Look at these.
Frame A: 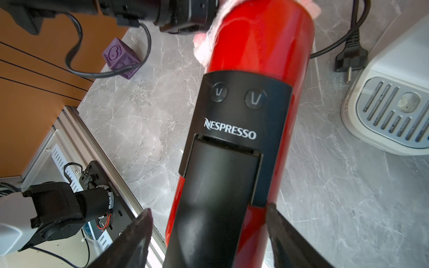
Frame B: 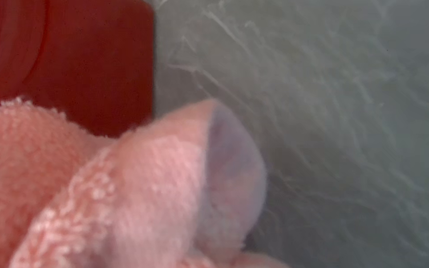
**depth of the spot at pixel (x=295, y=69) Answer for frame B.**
Maybe 12.3 centimeters.

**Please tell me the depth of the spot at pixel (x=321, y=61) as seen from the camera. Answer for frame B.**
About 12.1 centimeters.

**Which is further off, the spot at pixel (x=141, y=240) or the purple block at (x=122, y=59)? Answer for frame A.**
It's the purple block at (x=122, y=59).

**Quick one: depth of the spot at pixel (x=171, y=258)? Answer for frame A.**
9.2 centimeters, roughly.

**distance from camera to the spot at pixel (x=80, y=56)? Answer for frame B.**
9.9 centimeters from the camera.

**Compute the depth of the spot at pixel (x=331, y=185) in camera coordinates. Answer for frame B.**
Maybe 11.7 centimeters.

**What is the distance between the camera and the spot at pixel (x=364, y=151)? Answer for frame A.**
Around 23.0 centimeters.

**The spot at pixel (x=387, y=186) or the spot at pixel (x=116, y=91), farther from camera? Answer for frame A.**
That would be the spot at pixel (x=116, y=91).

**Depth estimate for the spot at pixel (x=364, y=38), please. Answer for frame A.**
Approximately 25.0 centimeters.

